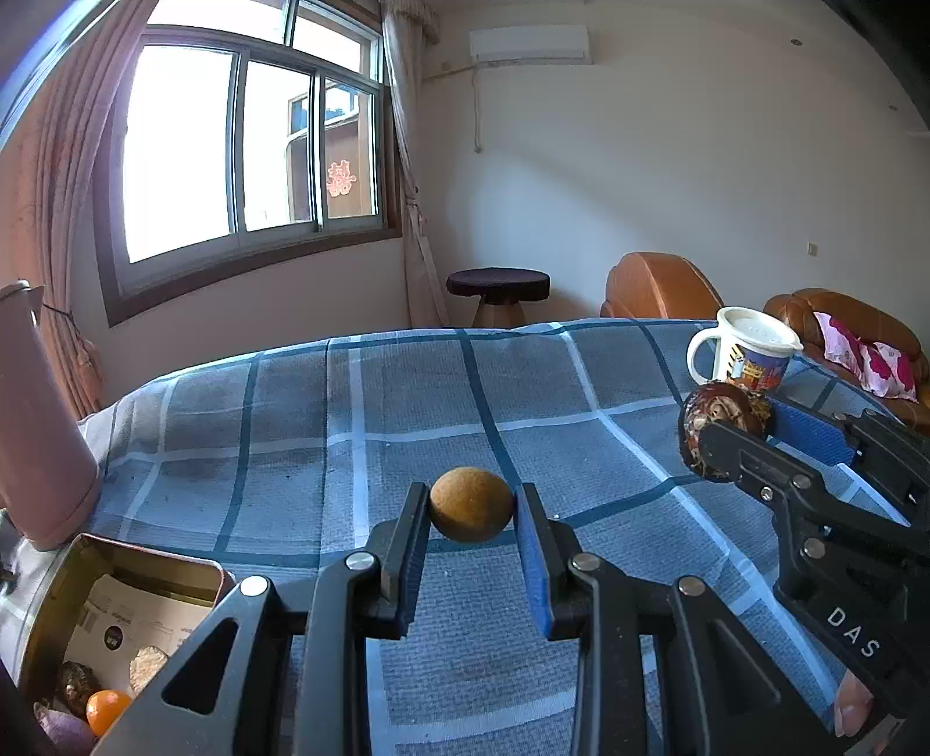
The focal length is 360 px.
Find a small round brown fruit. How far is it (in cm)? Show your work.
Location: (469, 502)
Edge pixels: (430, 504), (513, 504)
Size in the image = 513 − 430 = 83 px
Actual size ≈ 2.6 cm
Depth = focal length × actual size ÷ size in the image = 360 × 2.6 ÷ 83 = 11.3 cm
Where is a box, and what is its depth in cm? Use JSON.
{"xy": [195, 581], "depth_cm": 12.3}
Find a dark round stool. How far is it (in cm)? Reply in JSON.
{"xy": [501, 289], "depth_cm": 193.5}
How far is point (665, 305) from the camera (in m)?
1.062
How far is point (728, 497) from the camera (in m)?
0.202
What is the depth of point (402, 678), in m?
0.121
